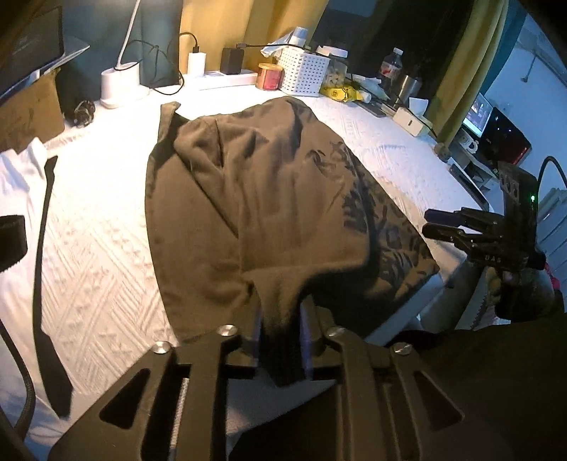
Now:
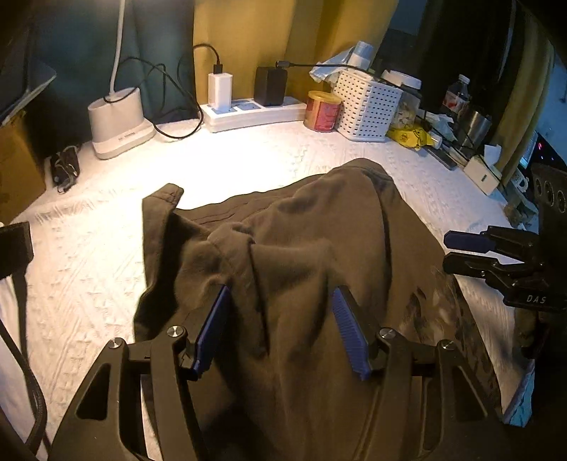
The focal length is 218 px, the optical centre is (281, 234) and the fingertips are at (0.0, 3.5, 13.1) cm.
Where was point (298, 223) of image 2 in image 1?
[243, 121]
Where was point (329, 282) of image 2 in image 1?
[256, 137]
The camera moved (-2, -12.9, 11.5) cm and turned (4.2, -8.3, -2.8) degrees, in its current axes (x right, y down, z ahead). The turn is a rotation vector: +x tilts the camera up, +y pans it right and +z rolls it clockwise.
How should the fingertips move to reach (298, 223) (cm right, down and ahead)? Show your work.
Match in image 1: (243, 121)
Lens distortion: too large to triangulate
Depth by eye: about 17.1 cm
Right of the camera = (x - centre x) * depth / focal length = (298 - 281) * 17.1 / 218 = 1.3 cm
Down from the camera = (y - centre y) * depth / focal length = (223 - 234) * 17.1 / 218 = -0.9 cm
Offset = (right, down, depth) - fingertips = (1.3, -0.9, 17.1) - (0.0, 3.5, 13.1) = (1.3, -4.4, 4.0) cm
Would closing now pinch that exact spot? no
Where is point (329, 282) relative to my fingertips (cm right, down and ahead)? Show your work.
Match in image 1: (256, 137)
Lens distortion: too large to triangulate
Depth by eye: about 13.5 cm
Right of the camera = (x - centre x) * depth / focal length = (329 - 281) * 13.5 / 218 = 3.0 cm
Down from the camera = (y - centre y) * depth / focal length = (282 - 234) * 13.5 / 218 = 3.0 cm
Offset = (right, down, depth) - fingertips = (3.0, 3.0, 13.5) - (0.0, 3.5, 13.1) = (3.0, -0.5, 0.4) cm
Would closing now pinch that exact spot? maybe
